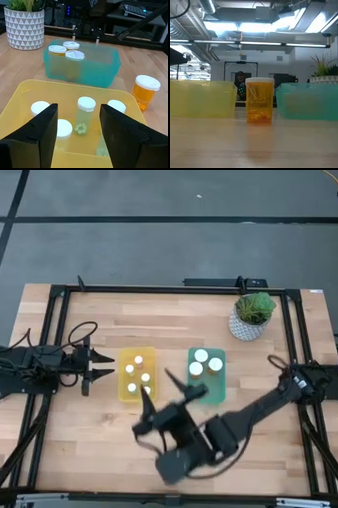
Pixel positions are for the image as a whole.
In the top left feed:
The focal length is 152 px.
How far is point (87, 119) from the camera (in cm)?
23.4
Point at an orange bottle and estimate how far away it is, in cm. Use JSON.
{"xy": [146, 92], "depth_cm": 29.1}
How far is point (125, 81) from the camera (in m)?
0.420
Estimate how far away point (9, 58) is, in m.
0.467
